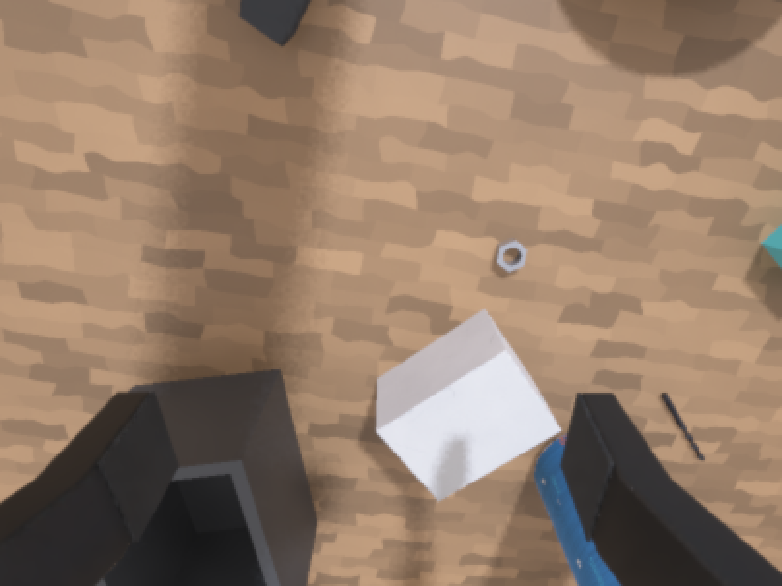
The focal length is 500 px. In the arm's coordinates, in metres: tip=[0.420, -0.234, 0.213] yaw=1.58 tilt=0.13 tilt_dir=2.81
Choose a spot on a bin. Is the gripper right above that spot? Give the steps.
Bin: at (204, 528)
Going straight down, the gripper lands at: (378, 279)
Error right in the image ≈ -0.104 m
Error up in the image ≈ -0.149 m
Image right, in the arm's axes = (cos(yaw), sin(yaw)) = (cos(1.58), sin(1.58)) = (-0.009, 1.000)
Image up, in the arm's axes = (-sin(yaw), cos(yaw)) = (-1.000, -0.009)
Move = error right × image right + error up × image up = -0.104 × (-0.009, 1.000) + (-0.149) × (-1.000, -0.009) = (0.150, -0.103) m
Goal = tip + move = (0.420, -0.234) + (0.150, -0.103) = (0.570, -0.337) m
Length of the move = √(0.150² + (-0.103)²) = 0.182 m
Lined up (within 0.02 m)? 0.182 ≥ 0.02, so no
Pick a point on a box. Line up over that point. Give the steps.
Box: at (461, 407)
Going straight down, the gripper lands at: (378, 279)
Error right in the image ≈ 0.035 m
Error up in the image ≈ -0.041 m
Image right, in the arm's axes = (cos(yaw), sin(yaw)) = (cos(1.58), sin(1.58)) = (-0.009, 1.000)
Image up, in the arm's axes = (-sin(yaw), cos(yaw)) = (-1.000, -0.009)
Move = error right × image right + error up × image up = 0.035 × (-0.009, 1.000) + (-0.041) × (-1.000, -0.009) = (0.041, 0.035) m
Goal = tip + move = (0.420, -0.234) + (0.041, 0.035) = (0.461, -0.199) m
Length of the move = √(0.041² + 0.035²) = 0.054 m
Lined up already (within 0.02 m)? 0.054 ≥ 0.02, so no
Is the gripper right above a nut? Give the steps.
Nut: at (517, 260)
Going straight down, the gripper lands at: (378, 279)
Error right in the image ≈ 0.065 m
Error up in the image ≈ 0.009 m
Image right, in the arm's axes = (cos(yaw), sin(yaw)) = (cos(1.58), sin(1.58)) = (-0.009, 1.000)
Image up, in the arm's axes = (-sin(yaw), cos(yaw)) = (-1.000, -0.009)
Move = error right × image right + error up × image up = 0.065 × (-0.009, 1.000) + 0.009 × (-1.000, -0.009) = (-0.010, 0.065) m
Goal = tip + move = (0.420, -0.234) + (-0.010, 0.065) = (0.410, -0.169) m
Length of the move = √((-0.010)² + 0.065²) = 0.066 m
Lined up (within 0.02 m)? 0.066 ≥ 0.02, so no
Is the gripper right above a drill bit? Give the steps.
Drill bit: at (680, 422)
Going straight down, the gripper lands at: (378, 279)
Error right in the image ≈ 0.166 m
Error up in the image ≈ -0.084 m
Image right, in the arm's axes = (cos(yaw), sin(yaw)) = (cos(1.58), sin(1.58)) = (-0.009, 1.000)
Image up, in the arm's axes = (-sin(yaw), cos(yaw)) = (-1.000, -0.009)
Move = error right × image right + error up × image up = 0.166 × (-0.009, 1.000) + (-0.084) × (-1.000, -0.009) = (0.083, 0.167) m
Goal = tip + move = (0.420, -0.234) + (0.083, 0.167) = (0.503, -0.067) m
Length of the move = √(0.083² + 0.167²) = 0.186 m
Lined up (within 0.02 m)? 0.186 ≥ 0.02, so no
